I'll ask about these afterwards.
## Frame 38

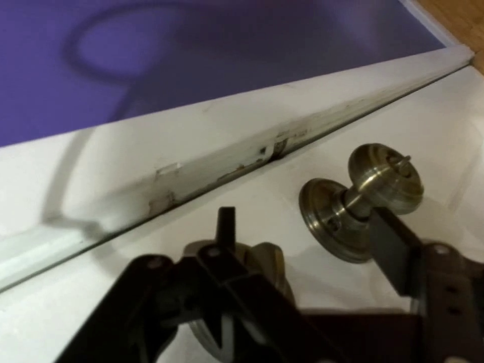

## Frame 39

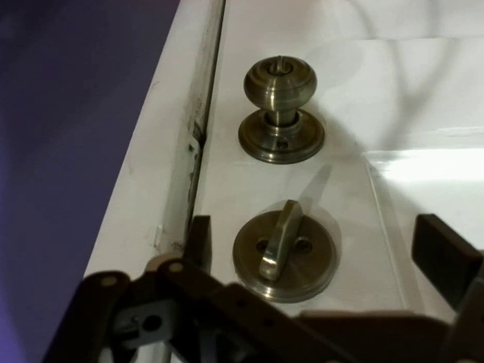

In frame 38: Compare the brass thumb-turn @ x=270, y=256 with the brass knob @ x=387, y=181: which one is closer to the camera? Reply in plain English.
Looks like the brass thumb-turn.
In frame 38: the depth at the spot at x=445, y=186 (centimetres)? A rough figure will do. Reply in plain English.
Roughly 42 centimeters from the viewpoint.
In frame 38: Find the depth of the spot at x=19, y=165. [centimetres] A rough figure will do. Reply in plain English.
Roughly 15 centimeters.
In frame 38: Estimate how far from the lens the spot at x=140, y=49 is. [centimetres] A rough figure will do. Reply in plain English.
Somewhere near 27 centimeters.
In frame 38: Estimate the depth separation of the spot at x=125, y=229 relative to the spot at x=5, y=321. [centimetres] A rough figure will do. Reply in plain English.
I'd say 5 centimeters.
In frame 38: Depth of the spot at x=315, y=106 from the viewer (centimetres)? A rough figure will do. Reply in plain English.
Looks like 31 centimeters.
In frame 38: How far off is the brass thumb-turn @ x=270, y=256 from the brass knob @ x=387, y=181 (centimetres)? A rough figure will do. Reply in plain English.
Looks like 9 centimeters.
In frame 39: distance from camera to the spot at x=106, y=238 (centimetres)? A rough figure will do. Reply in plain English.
The spot at x=106, y=238 sits about 22 centimeters away.
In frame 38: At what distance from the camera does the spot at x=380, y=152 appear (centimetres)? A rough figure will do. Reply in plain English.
It's about 23 centimeters away.
